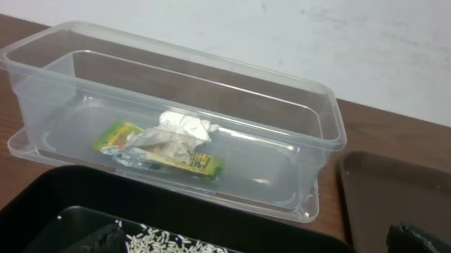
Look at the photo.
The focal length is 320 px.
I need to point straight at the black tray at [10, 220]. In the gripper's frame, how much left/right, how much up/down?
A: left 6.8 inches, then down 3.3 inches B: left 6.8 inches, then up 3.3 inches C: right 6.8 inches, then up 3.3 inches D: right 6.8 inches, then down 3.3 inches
A
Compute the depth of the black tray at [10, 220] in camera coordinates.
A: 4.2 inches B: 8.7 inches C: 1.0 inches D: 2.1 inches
B
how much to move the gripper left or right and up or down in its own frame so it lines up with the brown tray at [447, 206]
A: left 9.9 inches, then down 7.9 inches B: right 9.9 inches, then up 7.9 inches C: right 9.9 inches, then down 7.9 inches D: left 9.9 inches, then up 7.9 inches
C
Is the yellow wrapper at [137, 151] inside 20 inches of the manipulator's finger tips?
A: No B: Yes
B
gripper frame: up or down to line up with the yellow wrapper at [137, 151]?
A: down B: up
A
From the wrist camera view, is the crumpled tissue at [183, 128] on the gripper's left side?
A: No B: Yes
B
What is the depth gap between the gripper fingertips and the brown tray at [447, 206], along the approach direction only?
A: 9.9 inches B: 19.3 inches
A
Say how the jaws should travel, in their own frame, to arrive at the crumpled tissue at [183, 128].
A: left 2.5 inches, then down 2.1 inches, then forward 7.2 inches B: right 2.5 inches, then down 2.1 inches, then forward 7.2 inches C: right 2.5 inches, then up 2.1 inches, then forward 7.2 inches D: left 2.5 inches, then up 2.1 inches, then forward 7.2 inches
A
